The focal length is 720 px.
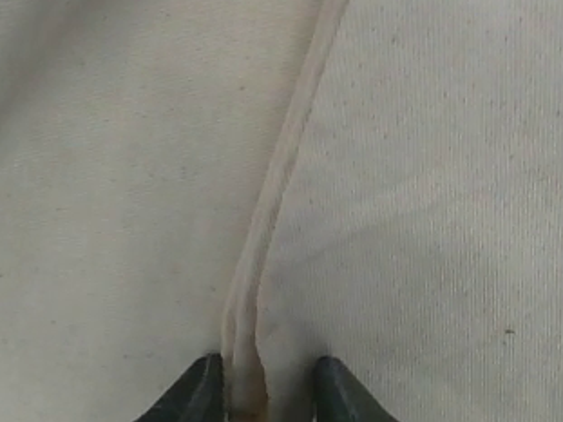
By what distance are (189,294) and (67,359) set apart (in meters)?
0.029

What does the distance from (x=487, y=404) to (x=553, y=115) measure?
2.35 inches

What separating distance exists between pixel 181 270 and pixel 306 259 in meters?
0.024

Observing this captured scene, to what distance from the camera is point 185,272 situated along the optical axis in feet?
0.450

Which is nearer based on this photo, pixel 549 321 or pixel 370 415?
pixel 370 415

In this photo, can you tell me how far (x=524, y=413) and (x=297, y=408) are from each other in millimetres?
47

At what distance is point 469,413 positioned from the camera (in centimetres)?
14.5

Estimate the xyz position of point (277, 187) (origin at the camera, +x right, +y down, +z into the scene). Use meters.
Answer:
(-0.001, -0.004, 0.130)

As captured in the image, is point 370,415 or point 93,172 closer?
point 370,415

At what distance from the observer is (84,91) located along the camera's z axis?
122 millimetres

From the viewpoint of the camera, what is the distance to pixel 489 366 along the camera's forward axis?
141 mm

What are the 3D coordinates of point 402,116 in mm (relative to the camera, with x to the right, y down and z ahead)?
(21, -16, 124)

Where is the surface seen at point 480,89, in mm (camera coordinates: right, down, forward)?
(33, -20, 122)

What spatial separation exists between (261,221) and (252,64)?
0.093 feet

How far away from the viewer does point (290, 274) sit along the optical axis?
0.133m

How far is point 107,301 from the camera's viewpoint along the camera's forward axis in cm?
13.8

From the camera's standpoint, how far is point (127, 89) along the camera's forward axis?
123mm

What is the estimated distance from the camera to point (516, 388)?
14.2 centimetres

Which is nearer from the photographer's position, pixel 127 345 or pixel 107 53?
pixel 107 53

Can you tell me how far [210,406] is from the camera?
0.119 metres

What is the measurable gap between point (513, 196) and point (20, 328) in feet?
0.321
